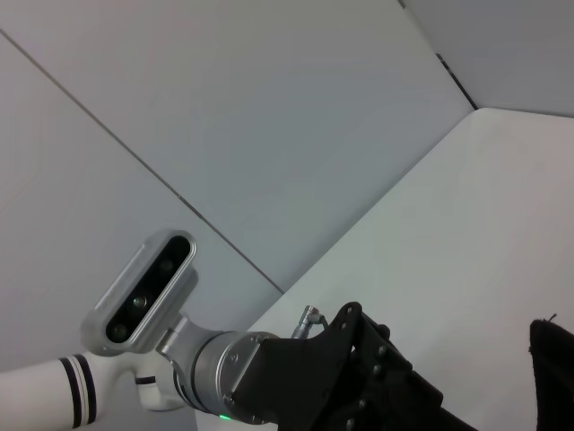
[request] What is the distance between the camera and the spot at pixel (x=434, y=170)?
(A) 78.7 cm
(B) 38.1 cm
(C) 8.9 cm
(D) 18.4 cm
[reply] (A) 78.7 cm
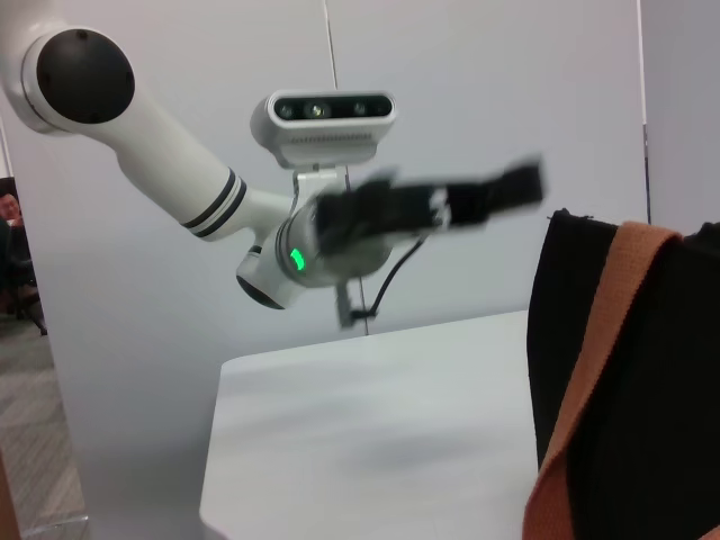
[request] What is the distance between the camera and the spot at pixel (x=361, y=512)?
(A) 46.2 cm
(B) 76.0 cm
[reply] (A) 46.2 cm
